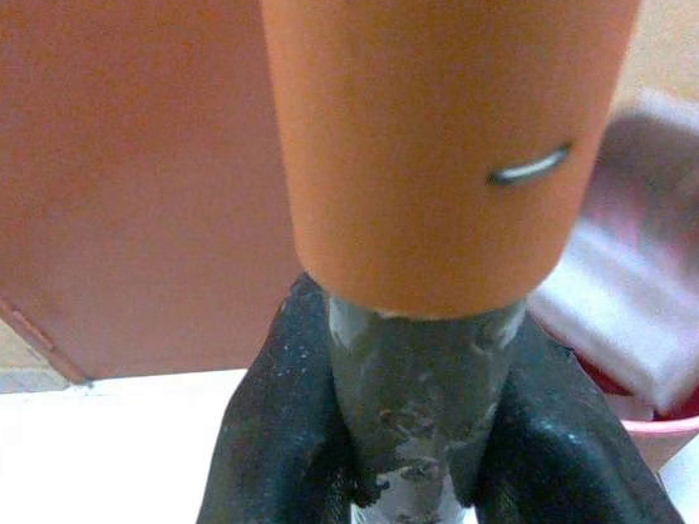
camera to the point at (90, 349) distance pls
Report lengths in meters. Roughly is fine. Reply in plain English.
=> The point at (90, 349) is at a depth of 0.97 m.
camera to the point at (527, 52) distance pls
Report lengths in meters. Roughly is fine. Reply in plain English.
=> The point at (527, 52) is at a depth of 0.04 m.
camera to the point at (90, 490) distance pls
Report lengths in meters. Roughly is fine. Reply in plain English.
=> The point at (90, 490) is at a depth of 0.86 m.
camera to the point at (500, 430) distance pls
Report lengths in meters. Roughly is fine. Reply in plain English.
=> The point at (500, 430) is at a depth of 0.06 m.
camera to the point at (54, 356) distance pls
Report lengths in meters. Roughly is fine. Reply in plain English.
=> The point at (54, 356) is at a depth of 0.96 m.
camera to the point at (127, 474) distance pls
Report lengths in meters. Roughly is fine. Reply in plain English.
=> The point at (127, 474) is at a depth of 0.86 m.
